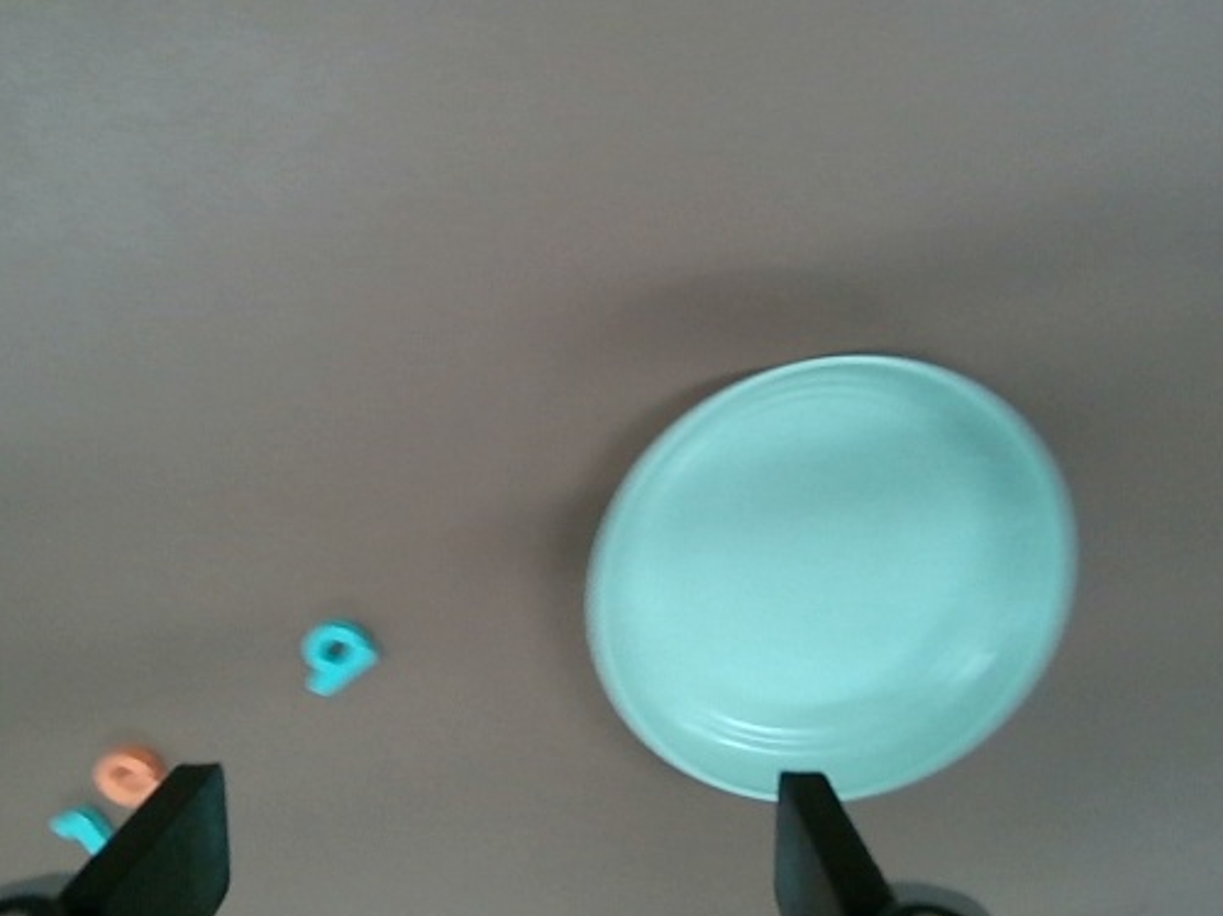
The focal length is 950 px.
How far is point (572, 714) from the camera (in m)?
0.424
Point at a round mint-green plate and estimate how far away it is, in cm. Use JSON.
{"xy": [836, 565], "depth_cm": 40.4}
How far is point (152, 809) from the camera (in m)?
0.132
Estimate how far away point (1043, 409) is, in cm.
39.4
